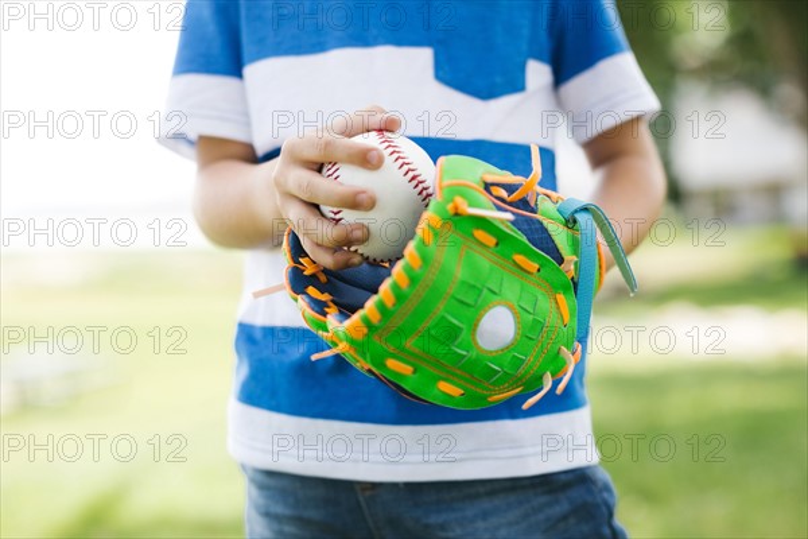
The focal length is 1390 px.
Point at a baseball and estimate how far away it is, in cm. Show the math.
Pixel: (389, 192)
Endpoints: (376, 262), (397, 135)
Apparent span = √((397 - 376)² + (262 - 135)²) = 129 px
True span ≈ 7.3 cm
Distance from the camera = focal length · true span / apparent span = 1390 · 7.3 / 129 = 78.7 cm
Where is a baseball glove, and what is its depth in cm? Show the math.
Pixel: (467, 293)
Endpoints: (319, 333), (621, 249)
Apparent span = √((621 - 319)² + (333 - 249)²) = 313 px
True span ≈ 17.6 cm
Distance from the camera = focal length · true span / apparent span = 1390 · 17.6 / 313 = 78.2 cm
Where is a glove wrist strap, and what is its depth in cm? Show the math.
Pixel: (590, 256)
Endpoints: (585, 345), (590, 202)
Apparent span = √((590 - 585)² + (345 - 202)²) = 143 px
True span ≈ 8.4 cm
Distance from the camera = focal length · true span / apparent span = 1390 · 8.4 / 143 = 81.7 cm
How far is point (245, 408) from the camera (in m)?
0.935
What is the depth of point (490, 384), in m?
0.795
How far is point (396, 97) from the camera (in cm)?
91.4
